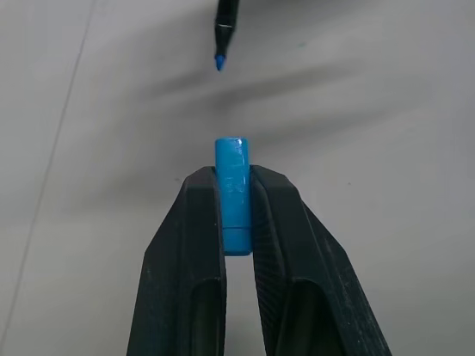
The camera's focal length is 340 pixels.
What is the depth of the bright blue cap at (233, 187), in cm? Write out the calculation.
Physical span ≈ 3.3 cm
Edge pixels: (231, 137), (237, 255)
Apparent span = √((237 − 231)² + (255 − 137)²) = 118 px
Depth = focal length × physical span ÷ apparent span = 340 × 3.3 ÷ 118 = 9.5 cm
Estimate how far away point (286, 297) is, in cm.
6.1
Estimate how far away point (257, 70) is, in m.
0.22
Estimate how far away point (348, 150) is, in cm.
17.1
